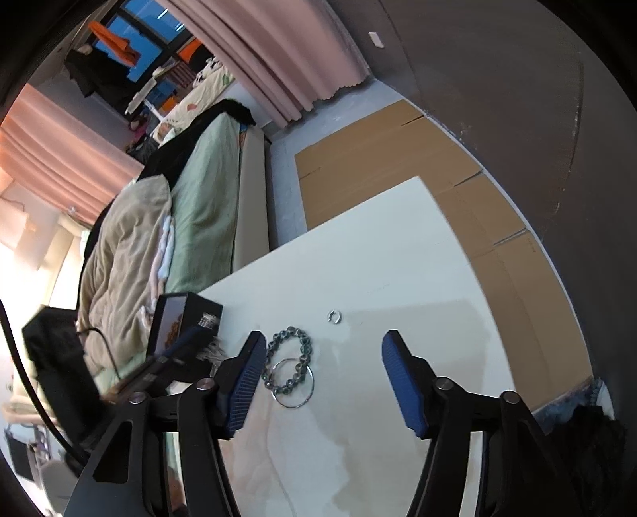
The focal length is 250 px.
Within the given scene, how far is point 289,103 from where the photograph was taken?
4.006 feet

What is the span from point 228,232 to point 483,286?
2.357ft

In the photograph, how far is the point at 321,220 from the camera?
928 mm

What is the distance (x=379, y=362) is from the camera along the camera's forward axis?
0.188 metres

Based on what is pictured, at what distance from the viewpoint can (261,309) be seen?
0.281 m

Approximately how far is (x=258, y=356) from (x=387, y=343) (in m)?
0.060

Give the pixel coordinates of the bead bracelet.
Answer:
(289,364)

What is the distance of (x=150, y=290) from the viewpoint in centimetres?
45.1

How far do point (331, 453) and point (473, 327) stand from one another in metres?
0.158

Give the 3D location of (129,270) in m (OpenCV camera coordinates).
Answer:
(-0.495, -0.009, 0.487)

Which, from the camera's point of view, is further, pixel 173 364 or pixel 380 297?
pixel 380 297

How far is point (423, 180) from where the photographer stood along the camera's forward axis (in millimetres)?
755

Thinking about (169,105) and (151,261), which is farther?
(169,105)

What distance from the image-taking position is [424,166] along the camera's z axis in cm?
77.4

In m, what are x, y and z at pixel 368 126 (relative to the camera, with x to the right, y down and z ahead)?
(0.227, -0.719, 1.029)

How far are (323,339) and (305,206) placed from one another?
861 mm

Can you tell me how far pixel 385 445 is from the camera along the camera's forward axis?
0.508 feet

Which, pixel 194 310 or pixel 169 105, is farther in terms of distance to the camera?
pixel 169 105

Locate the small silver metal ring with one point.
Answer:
[335, 316]
